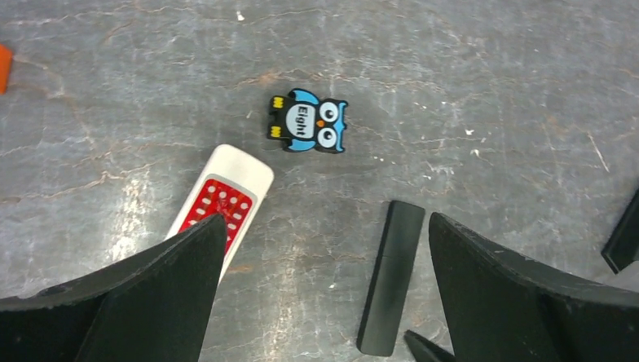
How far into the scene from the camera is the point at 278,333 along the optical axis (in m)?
0.32

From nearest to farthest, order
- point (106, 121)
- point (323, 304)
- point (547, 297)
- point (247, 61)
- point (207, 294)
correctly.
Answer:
1. point (547, 297)
2. point (207, 294)
3. point (106, 121)
4. point (247, 61)
5. point (323, 304)

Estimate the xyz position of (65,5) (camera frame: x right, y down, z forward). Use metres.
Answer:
(-0.188, -0.130, 0.264)

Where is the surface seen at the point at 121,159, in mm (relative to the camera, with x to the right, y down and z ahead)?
(-153, -17, 276)

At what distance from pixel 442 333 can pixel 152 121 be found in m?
0.35

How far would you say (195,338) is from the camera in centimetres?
11.6

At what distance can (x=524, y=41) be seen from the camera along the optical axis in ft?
1.39

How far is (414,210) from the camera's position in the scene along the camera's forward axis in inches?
14.18

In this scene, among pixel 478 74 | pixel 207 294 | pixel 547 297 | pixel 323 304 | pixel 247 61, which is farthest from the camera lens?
pixel 478 74

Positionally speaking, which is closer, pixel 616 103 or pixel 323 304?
pixel 323 304

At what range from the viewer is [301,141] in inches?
12.03

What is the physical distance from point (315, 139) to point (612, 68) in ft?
1.55

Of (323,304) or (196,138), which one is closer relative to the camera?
(196,138)

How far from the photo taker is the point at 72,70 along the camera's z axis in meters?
0.27

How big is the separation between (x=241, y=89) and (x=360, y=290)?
219 millimetres

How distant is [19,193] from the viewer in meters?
0.25

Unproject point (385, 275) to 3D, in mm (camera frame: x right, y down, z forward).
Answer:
(65, 94, 346)

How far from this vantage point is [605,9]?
1.570 feet

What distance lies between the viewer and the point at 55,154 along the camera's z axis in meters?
0.26

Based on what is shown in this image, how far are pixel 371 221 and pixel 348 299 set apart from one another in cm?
7.9

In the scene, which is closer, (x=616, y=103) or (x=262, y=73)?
(x=262, y=73)

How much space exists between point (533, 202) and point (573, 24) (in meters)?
0.25

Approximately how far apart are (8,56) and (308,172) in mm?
233
